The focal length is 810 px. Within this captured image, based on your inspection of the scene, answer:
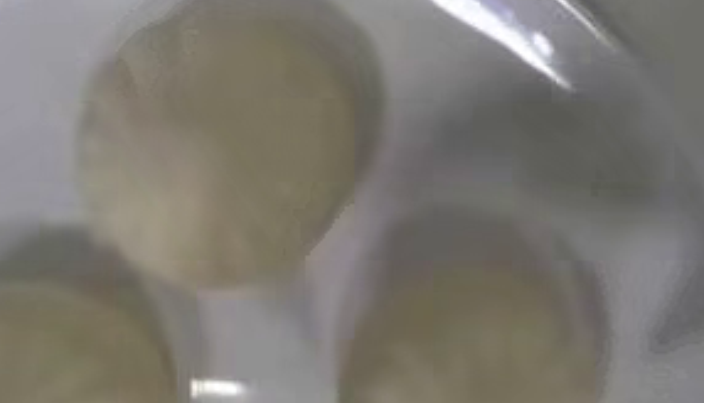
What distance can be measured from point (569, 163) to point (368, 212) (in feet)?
0.21

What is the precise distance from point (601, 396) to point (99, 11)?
0.625ft

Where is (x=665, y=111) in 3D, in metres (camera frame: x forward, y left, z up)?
(0.243, -0.098, 0.028)

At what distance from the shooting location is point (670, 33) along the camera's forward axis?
25.3 centimetres

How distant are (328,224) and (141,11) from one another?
8.2 cm

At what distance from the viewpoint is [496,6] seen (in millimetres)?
238

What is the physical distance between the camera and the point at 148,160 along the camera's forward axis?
251 millimetres

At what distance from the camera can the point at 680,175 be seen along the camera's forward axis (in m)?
0.24

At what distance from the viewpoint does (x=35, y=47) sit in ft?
0.81

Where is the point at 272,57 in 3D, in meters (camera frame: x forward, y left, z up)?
(0.247, 0.023, 0.043)

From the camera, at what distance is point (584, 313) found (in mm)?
246

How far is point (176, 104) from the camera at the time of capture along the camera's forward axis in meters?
0.25

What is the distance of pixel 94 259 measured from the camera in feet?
0.83

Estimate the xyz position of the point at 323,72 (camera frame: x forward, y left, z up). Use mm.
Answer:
(247, 8, 38)

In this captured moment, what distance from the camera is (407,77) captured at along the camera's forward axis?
9.66 inches

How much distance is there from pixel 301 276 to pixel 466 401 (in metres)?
0.06

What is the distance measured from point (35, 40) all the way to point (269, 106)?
0.07 metres

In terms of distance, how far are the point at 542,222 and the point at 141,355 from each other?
0.13 metres
